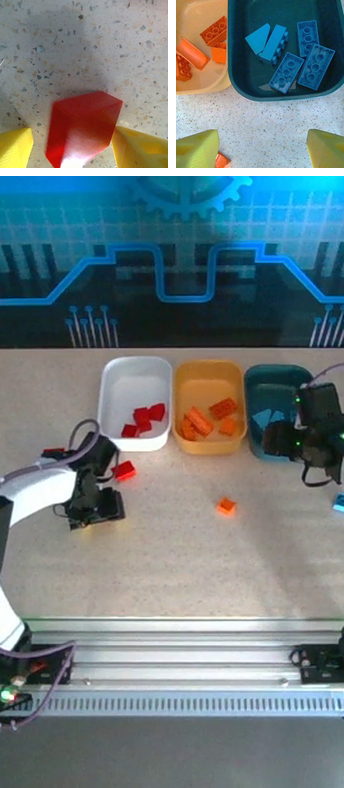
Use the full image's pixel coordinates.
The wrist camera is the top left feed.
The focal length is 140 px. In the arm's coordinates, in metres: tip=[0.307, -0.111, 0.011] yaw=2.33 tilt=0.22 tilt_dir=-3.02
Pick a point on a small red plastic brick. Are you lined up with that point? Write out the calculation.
Small red plastic brick: at (82, 129)
Going straight down, the gripper lands at: (71, 133)
Error right in the picture ≈ 0.002 m
Error up in the picture ≈ 0.020 m
Picture right, in the arm's axes = (cos(yaw), sin(yaw)) = (cos(2.33), sin(2.33)) = (-0.688, 0.725)
Picture up, in the arm's axes = (-sin(yaw), cos(yaw)) = (-0.725, -0.688)
Move = error right * picture right + error up * picture up = 0.002 * (-0.688, 0.725) + 0.020 * (-0.725, -0.688) = (-0.016, -0.012) m
New position = tip + move = (0.307, -0.111) + (-0.016, -0.012) = (0.291, -0.123) m
Length of the move = sqrt((-0.016)^2 + (-0.012)^2) = 0.02000 m
Lined up (within 0.02 m)? 0.02000 >= 0.02, so no
